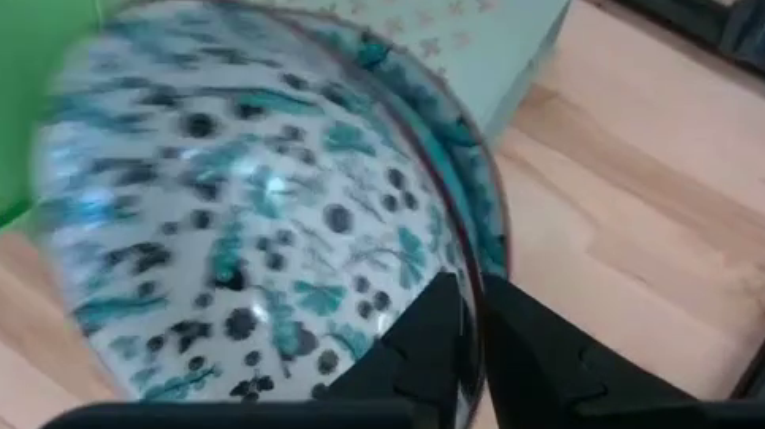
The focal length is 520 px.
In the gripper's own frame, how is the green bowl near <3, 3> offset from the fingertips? It's 11.8 cm to the left, 5.9 cm up and 4.5 cm forward.
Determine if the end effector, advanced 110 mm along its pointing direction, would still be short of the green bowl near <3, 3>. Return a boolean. false
